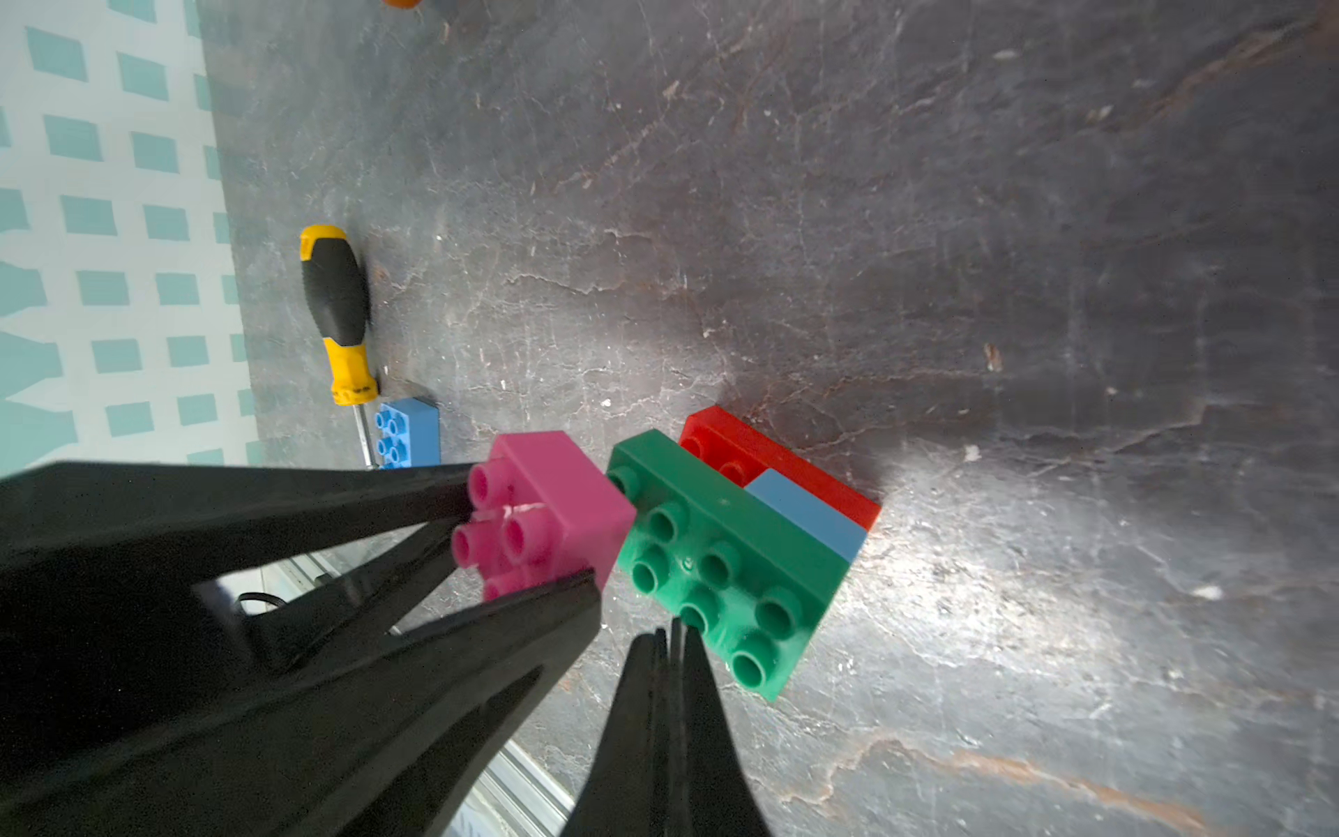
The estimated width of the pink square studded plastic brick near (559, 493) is 36 mm.
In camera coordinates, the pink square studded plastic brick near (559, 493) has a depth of 102 mm.
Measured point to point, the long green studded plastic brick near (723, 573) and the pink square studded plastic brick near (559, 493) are 44 mm apart.
